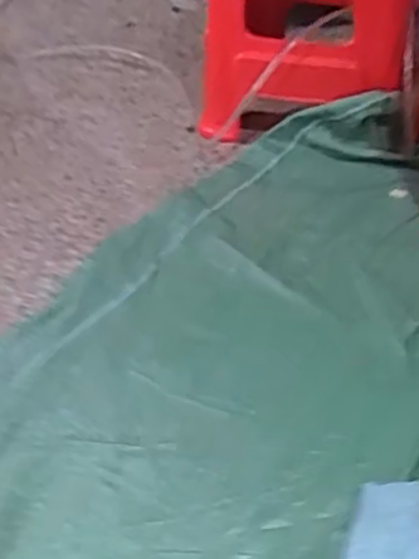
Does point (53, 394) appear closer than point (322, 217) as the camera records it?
Yes

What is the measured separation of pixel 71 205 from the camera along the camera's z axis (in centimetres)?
132.9

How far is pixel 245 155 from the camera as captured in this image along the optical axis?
137.1cm

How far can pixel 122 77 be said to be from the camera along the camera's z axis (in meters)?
1.61

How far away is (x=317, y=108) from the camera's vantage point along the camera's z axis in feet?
4.29

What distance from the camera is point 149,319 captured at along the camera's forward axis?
3.679ft

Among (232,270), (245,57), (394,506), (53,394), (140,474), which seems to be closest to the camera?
(394,506)

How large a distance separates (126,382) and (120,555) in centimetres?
26.6

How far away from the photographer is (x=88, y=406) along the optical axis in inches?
39.47

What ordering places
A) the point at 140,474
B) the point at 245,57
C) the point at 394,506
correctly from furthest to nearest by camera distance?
the point at 245,57 > the point at 140,474 > the point at 394,506

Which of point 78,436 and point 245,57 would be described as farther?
point 245,57

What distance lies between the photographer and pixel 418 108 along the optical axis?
1.24m

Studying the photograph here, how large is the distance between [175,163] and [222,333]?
441mm

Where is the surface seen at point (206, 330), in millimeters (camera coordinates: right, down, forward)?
(-4, 78, 1085)

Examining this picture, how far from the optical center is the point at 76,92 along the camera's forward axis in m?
1.69

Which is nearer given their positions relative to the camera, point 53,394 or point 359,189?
point 53,394

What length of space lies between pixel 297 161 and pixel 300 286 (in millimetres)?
285

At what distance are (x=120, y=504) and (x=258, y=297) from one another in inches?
15.56

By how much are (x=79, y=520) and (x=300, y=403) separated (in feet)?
1.08

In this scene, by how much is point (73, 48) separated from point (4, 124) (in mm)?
240

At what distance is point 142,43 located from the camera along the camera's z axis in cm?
169.9

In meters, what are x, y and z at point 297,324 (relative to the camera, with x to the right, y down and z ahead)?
(0.132, 0.067, 1.071)

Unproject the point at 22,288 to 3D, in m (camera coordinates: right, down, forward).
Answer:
(-0.293, 0.020, 1.188)
